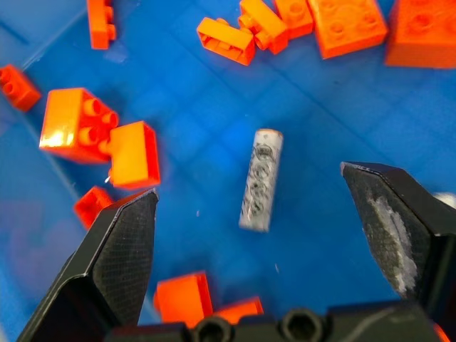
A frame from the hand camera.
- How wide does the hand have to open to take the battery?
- Roughly 1.3 centimeters.
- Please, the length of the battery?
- I'd say 4.8 centimeters.
